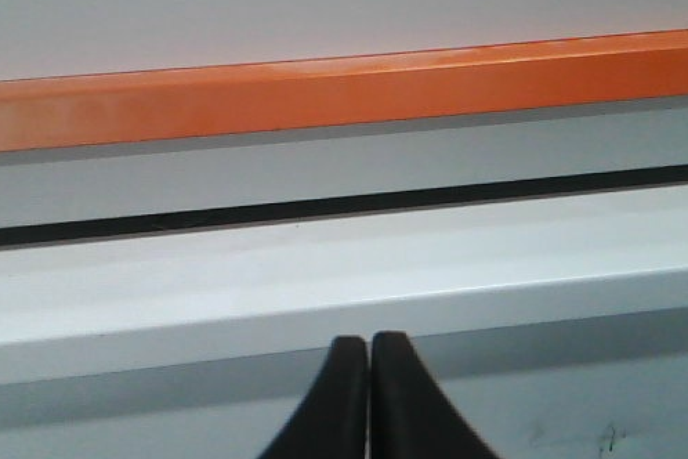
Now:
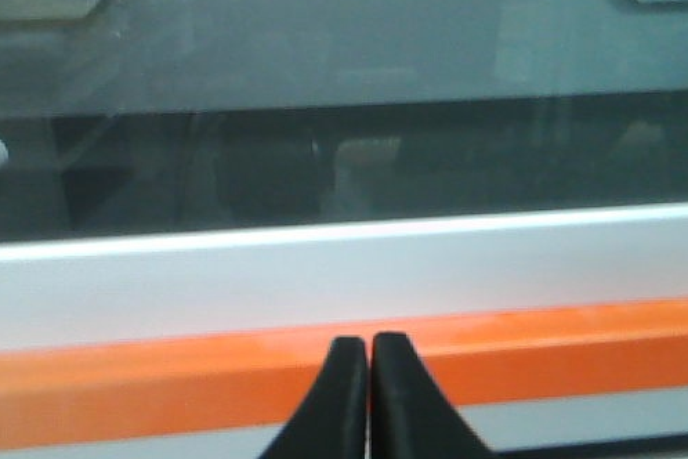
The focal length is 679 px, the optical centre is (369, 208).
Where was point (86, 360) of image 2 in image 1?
[121, 78]
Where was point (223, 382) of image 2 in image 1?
[239, 91]
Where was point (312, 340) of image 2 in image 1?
[314, 65]
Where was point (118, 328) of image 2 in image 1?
[146, 55]
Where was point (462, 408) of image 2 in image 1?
[444, 125]
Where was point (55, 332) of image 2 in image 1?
[93, 58]
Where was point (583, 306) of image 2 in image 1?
[550, 40]
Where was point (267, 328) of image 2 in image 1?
[274, 58]
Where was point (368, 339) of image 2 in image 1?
[362, 62]
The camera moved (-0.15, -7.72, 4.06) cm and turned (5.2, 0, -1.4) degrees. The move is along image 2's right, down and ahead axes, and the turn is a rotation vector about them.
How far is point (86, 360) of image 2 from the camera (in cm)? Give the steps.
Match in image 1: (121, 78)
Lens distortion: small
With the camera's turn undone = (121, 78) rotated by (-5.2, 0, 1.4) degrees = (127, 135)
Shift in y = 135 - 360 = -225 px
Pixels from centre = 135 - 208 = -73 px
Depth = (focal length * move down - pixels from centre * move ahead) / shift = (679 * (-7.72) - (-73) * 4.06) / (-225) = (-5241.88 - (-296.38)) / (-225) = -4945.5 / (-225) = 22.0 cm
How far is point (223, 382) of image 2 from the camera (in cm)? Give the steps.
Match in image 1: (239, 91)
Lens distortion: small
With the camera's turn undone = (239, 91) rotated by (-5.2, 0, 1.4) degrees = (243, 151)
Shift in y = 151 - 382 = -231 px
Pixels from centre = 151 - 208 = -57 px
Depth = (focal length * move down - pixels from centre * move ahead) / shift = (679 * (-7.72) - (-57) * 4.06) / (-231) = (-5241.88 - (-231.42)) / (-231) = -5010.46 / (-231) = 21.7 cm
